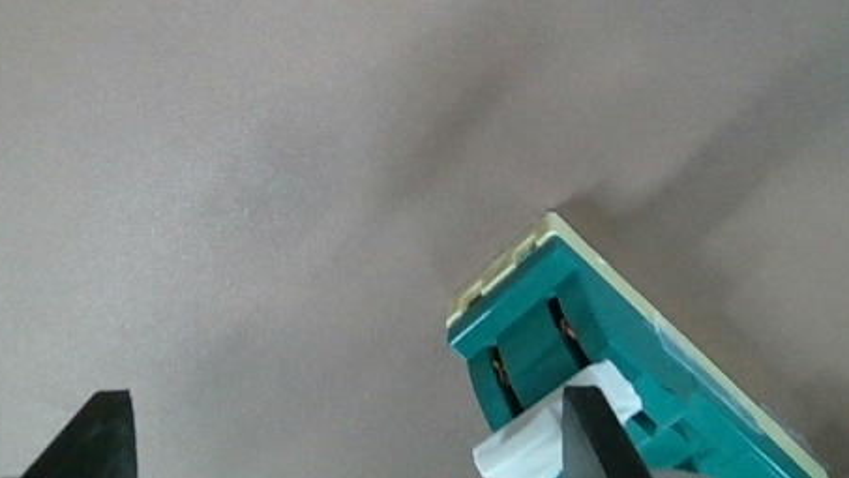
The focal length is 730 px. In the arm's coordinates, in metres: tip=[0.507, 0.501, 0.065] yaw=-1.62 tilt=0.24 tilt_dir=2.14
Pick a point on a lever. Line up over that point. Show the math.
Lever: at (527, 448)
Where the gripper would land: (401, 273)
Error right in the picture: about 0.041 m
Error up in the picture: about -0.011 m
Picture right, in the arm's axes = (cos(yaw), sin(yaw)) = (cos(-1.62), sin(-1.62)) = (-0.049, -0.999)
Picture up, in the arm's axes = (-sin(yaw), cos(yaw)) = (0.999, -0.049)
Move = error right * picture right + error up * picture up = 0.041 * (-0.049, -0.999) + (-0.011) * (0.999, -0.049) = (-0.013, -0.040) m
Target = tip + move = (0.507, 0.501) + (-0.013, -0.040) = (0.494, 0.461) m
Length of the move = sqrt((-0.013)^2 + (-0.040)^2) = 0.042 m
Lined up before moving (within 0.02 m)? 0.042 >= 0.02, so no
